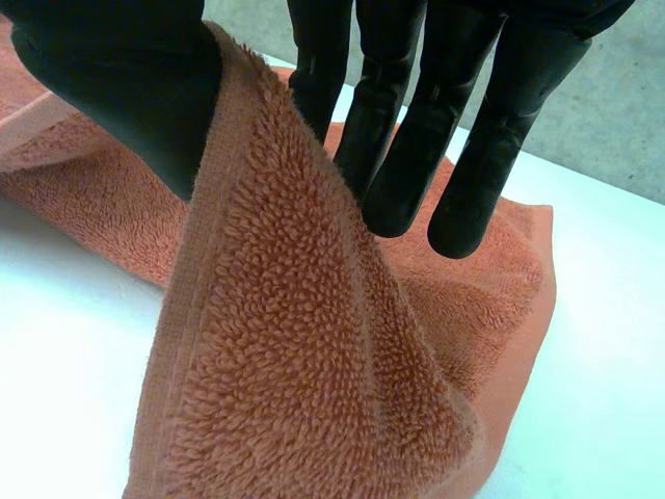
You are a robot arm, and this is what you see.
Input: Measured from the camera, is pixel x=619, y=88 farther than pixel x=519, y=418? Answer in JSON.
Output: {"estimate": true}
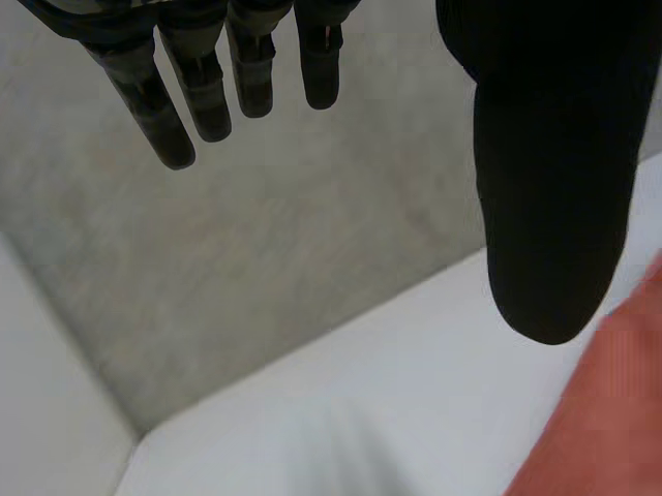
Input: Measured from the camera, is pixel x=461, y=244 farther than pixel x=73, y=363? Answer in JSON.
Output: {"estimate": true}
